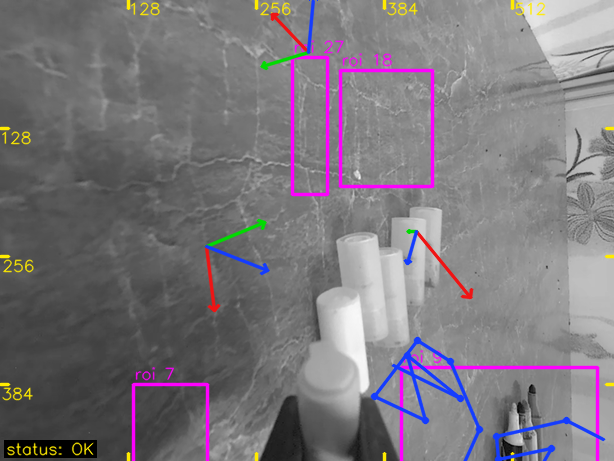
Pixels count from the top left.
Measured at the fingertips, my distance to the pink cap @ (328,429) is 2.0cm.
